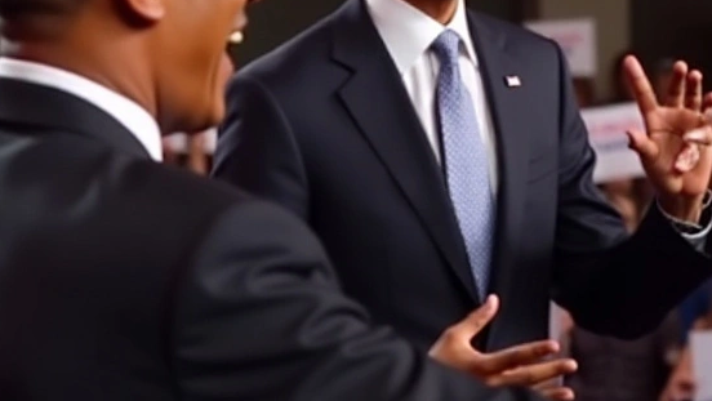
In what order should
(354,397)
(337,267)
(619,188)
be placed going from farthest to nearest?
(619,188)
(337,267)
(354,397)

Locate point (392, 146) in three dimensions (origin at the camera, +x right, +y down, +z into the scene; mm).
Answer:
(43, -63, 2004)

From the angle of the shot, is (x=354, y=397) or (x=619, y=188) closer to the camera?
(x=354, y=397)

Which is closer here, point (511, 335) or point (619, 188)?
point (511, 335)

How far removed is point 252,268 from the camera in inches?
43.1

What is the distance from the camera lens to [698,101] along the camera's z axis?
1983 millimetres

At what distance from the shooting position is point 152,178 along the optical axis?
3.78ft

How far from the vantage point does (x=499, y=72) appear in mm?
2099

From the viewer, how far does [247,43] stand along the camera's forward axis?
9.22m

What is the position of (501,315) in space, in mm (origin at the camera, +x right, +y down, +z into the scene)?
(172, 136, 2023)

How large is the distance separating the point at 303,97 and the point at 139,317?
0.95 metres

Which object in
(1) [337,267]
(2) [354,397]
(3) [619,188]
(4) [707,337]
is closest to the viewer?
(2) [354,397]

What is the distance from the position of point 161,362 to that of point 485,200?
3.26 ft

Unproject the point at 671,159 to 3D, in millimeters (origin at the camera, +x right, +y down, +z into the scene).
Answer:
(364, -48, 1962)

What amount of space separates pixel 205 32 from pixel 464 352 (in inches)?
17.2

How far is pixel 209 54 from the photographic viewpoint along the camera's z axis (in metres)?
1.24

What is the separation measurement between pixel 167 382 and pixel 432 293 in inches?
35.9

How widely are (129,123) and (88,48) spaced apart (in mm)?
59

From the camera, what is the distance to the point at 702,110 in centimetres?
198

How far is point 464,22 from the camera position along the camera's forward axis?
83.8 inches

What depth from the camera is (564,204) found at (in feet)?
7.07

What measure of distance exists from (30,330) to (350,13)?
105cm

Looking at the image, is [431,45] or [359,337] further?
[431,45]
